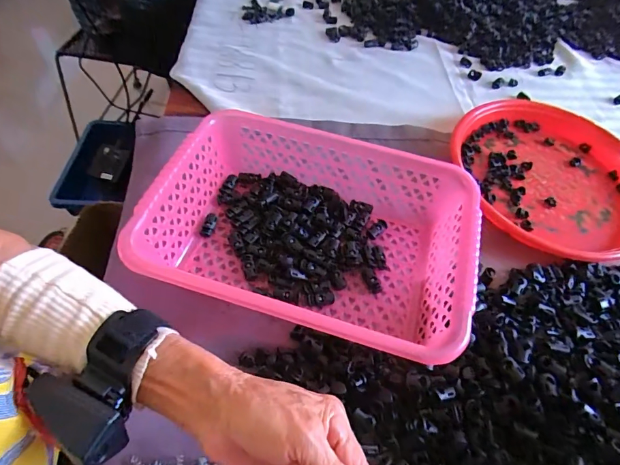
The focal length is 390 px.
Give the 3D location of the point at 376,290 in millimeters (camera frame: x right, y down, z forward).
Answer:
(69, 60, 410)

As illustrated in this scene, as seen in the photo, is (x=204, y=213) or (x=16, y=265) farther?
(x=204, y=213)

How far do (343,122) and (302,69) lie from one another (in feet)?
0.455

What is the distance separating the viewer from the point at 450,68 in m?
0.663

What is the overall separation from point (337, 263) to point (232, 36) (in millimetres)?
478

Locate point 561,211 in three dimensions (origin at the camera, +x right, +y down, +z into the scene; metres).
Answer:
(0.311, -0.026, 0.483)

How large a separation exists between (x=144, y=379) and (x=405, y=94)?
1.754ft

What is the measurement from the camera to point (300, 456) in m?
0.221

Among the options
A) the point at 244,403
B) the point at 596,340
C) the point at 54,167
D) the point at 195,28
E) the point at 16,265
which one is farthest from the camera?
the point at 54,167

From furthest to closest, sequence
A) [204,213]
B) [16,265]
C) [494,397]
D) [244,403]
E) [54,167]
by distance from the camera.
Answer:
[54,167]
[204,213]
[494,397]
[16,265]
[244,403]

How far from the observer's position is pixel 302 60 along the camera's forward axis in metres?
0.639

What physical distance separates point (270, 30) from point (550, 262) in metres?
0.582

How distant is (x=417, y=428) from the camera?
0.318 metres

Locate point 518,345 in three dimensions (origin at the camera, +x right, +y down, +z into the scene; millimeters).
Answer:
(183, 99, 344)

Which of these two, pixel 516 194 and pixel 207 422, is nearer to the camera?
pixel 207 422

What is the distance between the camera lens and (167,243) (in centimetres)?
39.7

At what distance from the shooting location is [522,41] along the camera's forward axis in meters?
0.690

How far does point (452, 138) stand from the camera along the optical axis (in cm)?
52.5

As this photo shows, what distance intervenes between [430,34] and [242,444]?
71.9 cm

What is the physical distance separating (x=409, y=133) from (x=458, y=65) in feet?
0.725

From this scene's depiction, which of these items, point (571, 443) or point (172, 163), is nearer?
point (571, 443)

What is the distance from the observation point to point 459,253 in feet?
1.213

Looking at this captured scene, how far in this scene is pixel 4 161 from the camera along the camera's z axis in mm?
1847
